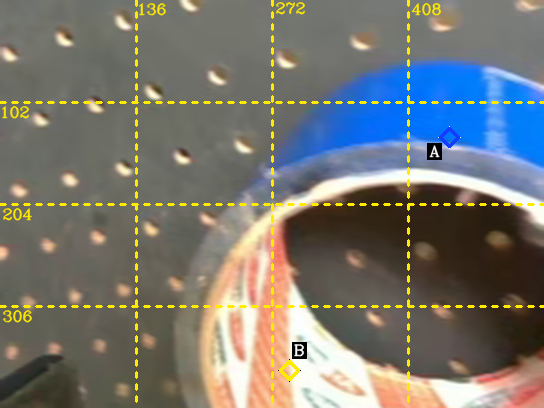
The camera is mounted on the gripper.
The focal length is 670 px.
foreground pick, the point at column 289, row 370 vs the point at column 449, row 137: point at column 449, row 137
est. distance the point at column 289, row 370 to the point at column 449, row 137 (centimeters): 8.2
